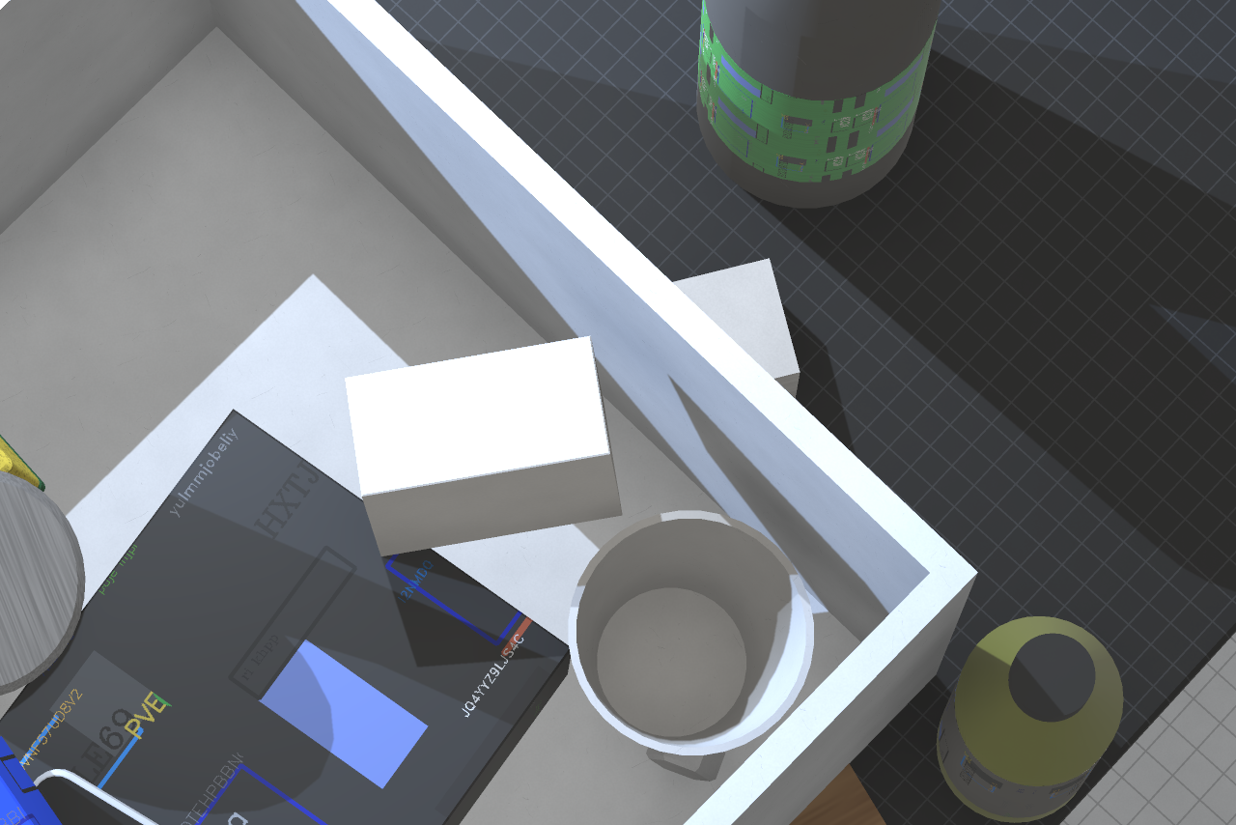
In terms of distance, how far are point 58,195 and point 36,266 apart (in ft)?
0.10

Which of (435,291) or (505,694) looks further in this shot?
(435,291)

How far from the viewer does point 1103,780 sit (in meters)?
2.49

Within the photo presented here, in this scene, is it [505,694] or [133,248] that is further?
[133,248]

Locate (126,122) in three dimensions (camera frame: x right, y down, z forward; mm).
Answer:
(-197, -116, 1931)

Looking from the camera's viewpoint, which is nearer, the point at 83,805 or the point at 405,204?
the point at 83,805

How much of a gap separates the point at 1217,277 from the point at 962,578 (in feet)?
0.98

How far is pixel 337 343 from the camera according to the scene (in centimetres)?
191.1

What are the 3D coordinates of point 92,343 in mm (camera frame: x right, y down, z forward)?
(-208, -27, 1911)

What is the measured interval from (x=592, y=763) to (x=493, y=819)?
1.73 inches

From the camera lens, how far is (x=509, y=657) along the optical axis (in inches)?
69.96

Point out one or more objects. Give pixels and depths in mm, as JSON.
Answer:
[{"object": "block", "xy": [483, 446], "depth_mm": 1734}]

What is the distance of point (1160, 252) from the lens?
192.3cm

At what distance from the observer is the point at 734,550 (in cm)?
179.6

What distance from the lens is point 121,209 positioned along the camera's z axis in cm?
192.3

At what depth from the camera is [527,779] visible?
187.4 centimetres

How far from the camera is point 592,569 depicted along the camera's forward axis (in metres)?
1.77
